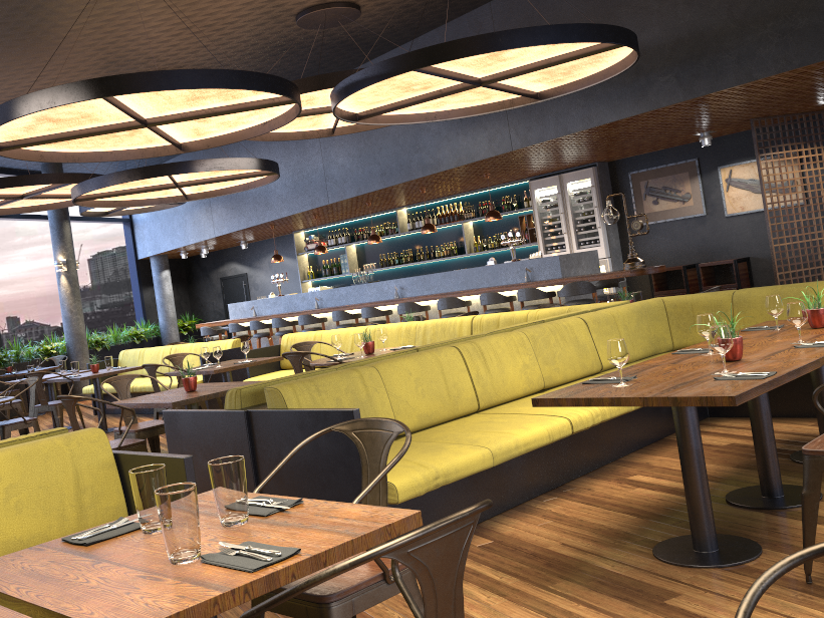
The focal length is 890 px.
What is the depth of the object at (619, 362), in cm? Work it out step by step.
Endpoints: (616, 338), (623, 387)
Actual span ≈ 21.9 cm
Span in pixels = √((623 - 616)² + (387 - 338)²) = 49 px
Distance from the camera = focal length × actual span / span in pixels = 890 × 21.9 / 49 = 397.8 cm
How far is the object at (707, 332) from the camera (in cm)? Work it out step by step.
Endpoints: (697, 314), (709, 353)
Actual span ≈ 20.9 cm
Span in pixels = √((709 - 697)² + (353 - 314)²) = 41 px
Distance from the camera = focal length × actual span / span in pixels = 890 × 20.9 / 41 = 453.7 cm
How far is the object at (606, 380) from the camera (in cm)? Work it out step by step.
Endpoints: (584, 380), (634, 379)
Actual span ≈ 23.0 cm
Span in pixels = √((634 - 584)² + (380 - 379)²) = 50 px
Distance from the camera = focal length × actual span / span in pixels = 890 × 23.0 / 50 = 409.4 cm
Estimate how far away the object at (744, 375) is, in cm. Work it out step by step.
Endpoints: (713, 376), (774, 375)
Actual span ≈ 25.4 cm
Span in pixels = √((774 - 713)² + (376 - 375)²) = 61 px
Distance from the camera = focal length × actual span / span in pixels = 890 × 25.4 / 61 = 370.6 cm
